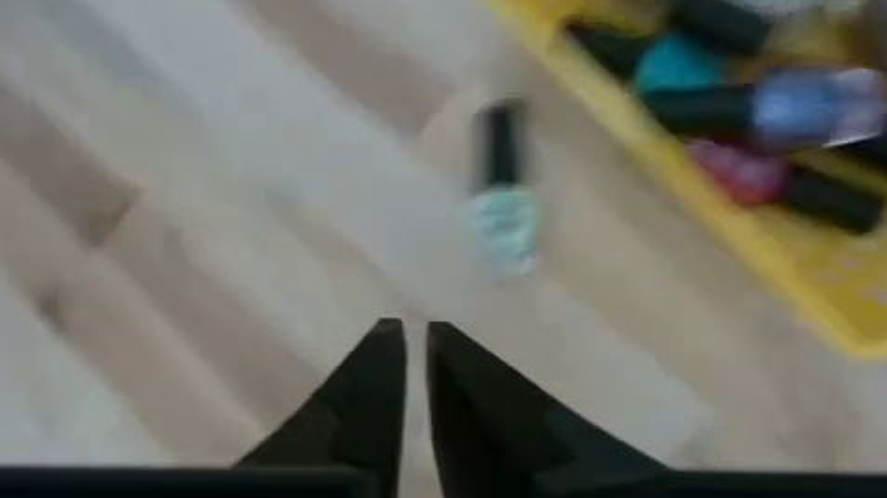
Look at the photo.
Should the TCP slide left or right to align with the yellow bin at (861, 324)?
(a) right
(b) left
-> a
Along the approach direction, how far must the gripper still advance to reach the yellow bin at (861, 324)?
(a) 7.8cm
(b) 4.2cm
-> b
